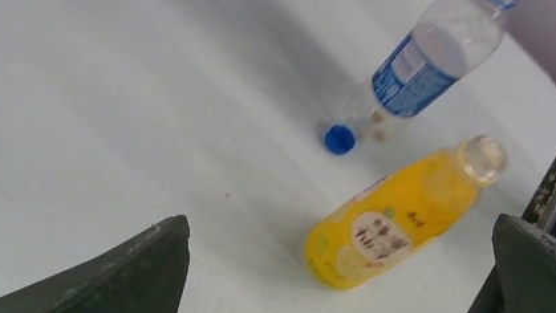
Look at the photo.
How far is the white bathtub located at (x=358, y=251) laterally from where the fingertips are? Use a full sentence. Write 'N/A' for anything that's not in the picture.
N/A
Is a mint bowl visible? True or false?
False
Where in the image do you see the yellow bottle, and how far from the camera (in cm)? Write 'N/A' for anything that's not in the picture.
(x=398, y=216), 36.0 cm
